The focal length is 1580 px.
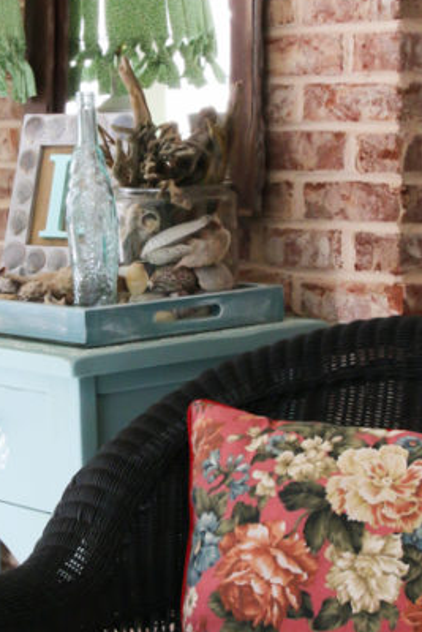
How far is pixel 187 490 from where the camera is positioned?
6.91 feet

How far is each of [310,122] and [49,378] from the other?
0.68 metres

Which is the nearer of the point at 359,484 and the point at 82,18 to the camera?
the point at 359,484

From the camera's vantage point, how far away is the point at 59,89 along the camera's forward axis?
10.0 ft

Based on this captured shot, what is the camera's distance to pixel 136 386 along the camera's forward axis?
2.40m

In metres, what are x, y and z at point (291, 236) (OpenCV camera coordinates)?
(0.14, -0.14, 2.73)

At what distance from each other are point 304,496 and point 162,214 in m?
0.83

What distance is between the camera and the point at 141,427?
2.11 meters

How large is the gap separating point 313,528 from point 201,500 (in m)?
0.18

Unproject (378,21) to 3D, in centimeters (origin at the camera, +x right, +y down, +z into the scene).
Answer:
(27, -47, 253)

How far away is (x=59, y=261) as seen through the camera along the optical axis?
9.17 feet

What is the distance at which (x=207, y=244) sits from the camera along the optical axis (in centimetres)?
259

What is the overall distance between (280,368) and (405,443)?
11.2 inches

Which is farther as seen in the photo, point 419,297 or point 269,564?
point 419,297

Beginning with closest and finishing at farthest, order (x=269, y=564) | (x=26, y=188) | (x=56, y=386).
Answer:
(x=269, y=564) → (x=56, y=386) → (x=26, y=188)

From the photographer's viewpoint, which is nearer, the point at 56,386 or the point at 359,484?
the point at 359,484

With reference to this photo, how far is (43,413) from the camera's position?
2.35 m

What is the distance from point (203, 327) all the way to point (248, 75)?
0.48 metres

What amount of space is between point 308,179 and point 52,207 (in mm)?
475

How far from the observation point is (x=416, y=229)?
8.40ft

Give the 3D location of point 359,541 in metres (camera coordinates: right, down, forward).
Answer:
(0.17, 0.26, 1.86)

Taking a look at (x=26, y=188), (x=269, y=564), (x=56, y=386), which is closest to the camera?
(x=269, y=564)

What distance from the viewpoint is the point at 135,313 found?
2.44 metres
